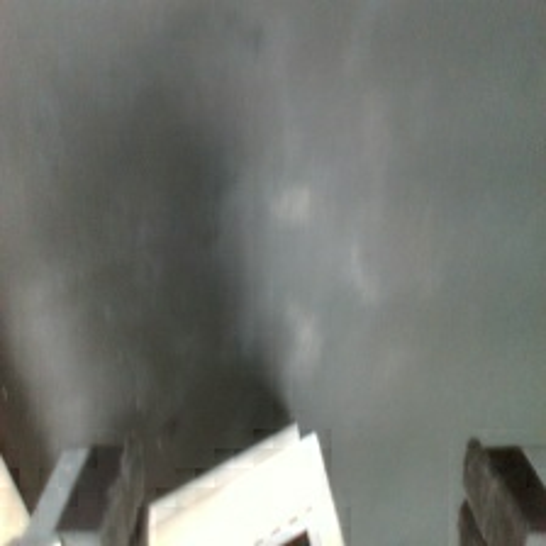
Along the viewing direction, how far away is point column 193, row 176 (centimetres)? Tell me briefly.

Maybe 13.2 cm.

From the camera, how far is point column 469, row 198 (centimetres)? Answer in a sentence.

It's about 16.5 cm away.

Find the distance between point column 125, row 198 and point column 283, row 101. (Unit: centimetres) Tell me briefly.

Around 5.6 cm.

How far from point column 54, row 106 is point column 42, row 344 (centimetres)? Answer in a sentence.

They're about 5.1 cm apart.

Give me the range from the camera to point column 54, row 106. (Unit: centimetres) Tell me briefly.

Somewhere near 11.5 cm.

Give me the depth of point column 42, row 344. (Unit: centimetres) Tell me briefly.

About 13.7 cm from the camera.

What's the range from the camera to point column 125, row 198 (centimetres)? Tell me briefly.

Estimated at 12.9 cm.

Estimate the camera's range to point column 283, row 101. (Unit: centimetres) Tell me briefly.

Depth: 13.2 cm.

